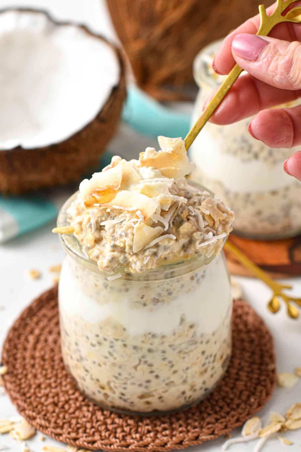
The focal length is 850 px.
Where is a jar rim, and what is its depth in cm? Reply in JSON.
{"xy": [151, 273], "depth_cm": 34.2}
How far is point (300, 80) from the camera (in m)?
0.359
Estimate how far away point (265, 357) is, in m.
0.412
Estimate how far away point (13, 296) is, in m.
0.472
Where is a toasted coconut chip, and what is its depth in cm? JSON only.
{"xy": [168, 158], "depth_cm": 35.8}
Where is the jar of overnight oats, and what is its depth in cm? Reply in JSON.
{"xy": [146, 300], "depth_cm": 35.2}
